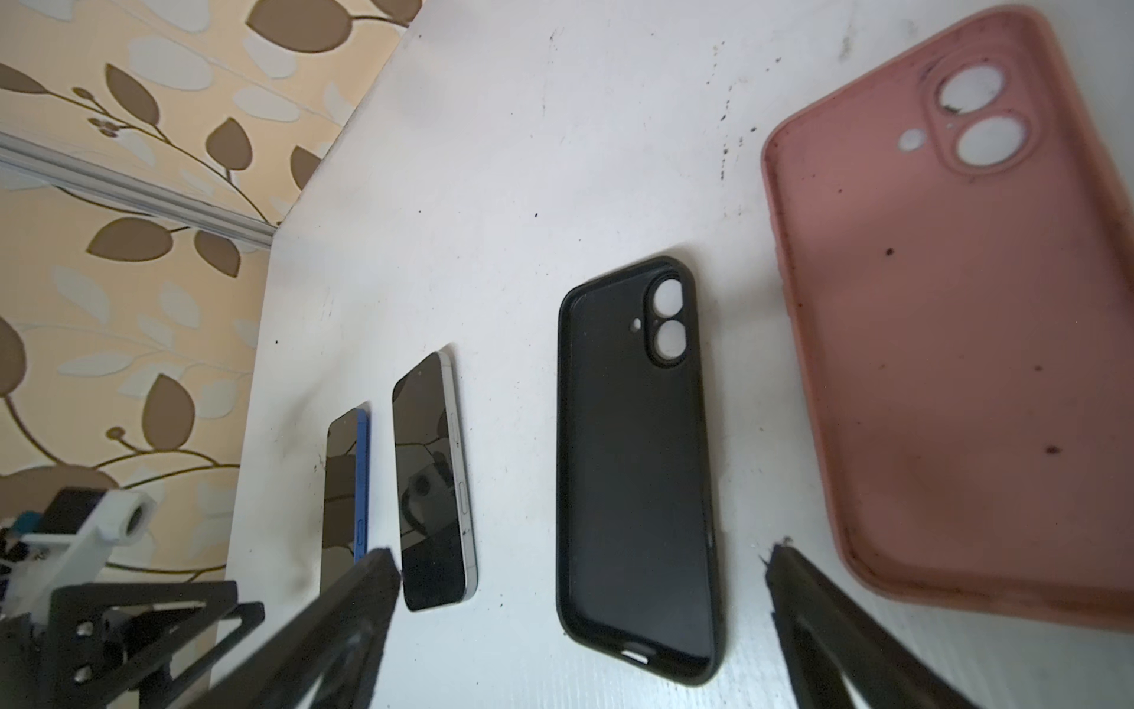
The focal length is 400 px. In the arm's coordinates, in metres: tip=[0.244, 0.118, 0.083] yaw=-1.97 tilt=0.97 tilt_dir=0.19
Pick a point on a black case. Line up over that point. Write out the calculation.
Black case: pixel (635, 562)
Spot straight below the gripper: (699, 535)
Gap right in the picture ≈ -0.029 m
Gap up in the picture ≈ -0.012 m
Picture right, in the arm's axes = (cos(yaw), sin(yaw)) = (cos(-1.97), sin(-1.97)) = (-0.389, -0.921)
Picture up, in the arm's axes = (-sin(yaw), cos(yaw)) = (0.921, -0.389)
Move = gap right × picture right + gap up × picture up = -0.029 × (-0.389, -0.921) + (-0.012) × (0.921, -0.389) = (0.000, 0.031) m
New position = tip + move = (0.244, 0.118) + (0.000, 0.031) = (0.244, 0.149) m
Length of the move = √(0.000² + 0.031²) = 0.031 m
Lined up to begin with (within 0.02 m)? 0.031 ≥ 0.02, so no
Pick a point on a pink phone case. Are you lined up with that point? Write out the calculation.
Pink phone case: pixel (958, 279)
Spot straight below the gripper: (699, 535)
Gap right in the picture ≈ 0.086 m
Gap up in the picture ≈ 0.071 m
Picture right, in the arm's axes = (cos(yaw), sin(yaw)) = (cos(-1.97), sin(-1.97)) = (-0.389, -0.921)
Picture up, in the arm's axes = (-sin(yaw), cos(yaw)) = (0.921, -0.389)
Move = gap right × picture right + gap up × picture up = 0.086 × (-0.389, -0.921) + 0.071 × (0.921, -0.389) = (0.032, -0.107) m
New position = tip + move = (0.244, 0.118) + (0.032, -0.107) = (0.276, 0.011) m
Length of the move = √(0.032² + (-0.107)²) = 0.112 m
Lined up (within 0.02 m)? 0.112 ≥ 0.02, so no
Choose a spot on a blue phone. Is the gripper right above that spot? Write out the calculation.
Blue phone: pixel (348, 434)
Spot straight below the gripper: (699, 535)
Gap right in the picture ≈ -0.314 m
Gap up in the picture ≈ 0.052 m
Picture right, in the arm's axes = (cos(yaw), sin(yaw)) = (cos(-1.97), sin(-1.97)) = (-0.389, -0.921)
Picture up, in the arm's axes = (-sin(yaw), cos(yaw)) = (0.921, -0.389)
Move = gap right × picture right + gap up × picture up = -0.314 × (-0.389, -0.921) + 0.052 × (0.921, -0.389) = (0.170, 0.269) m
New position = tip + move = (0.244, 0.118) + (0.170, 0.269) = (0.414, 0.387) m
Length of the move = √(0.170² + 0.269²) = 0.318 m
Lined up (within 0.02 m)? 0.318 ≥ 0.02, so no
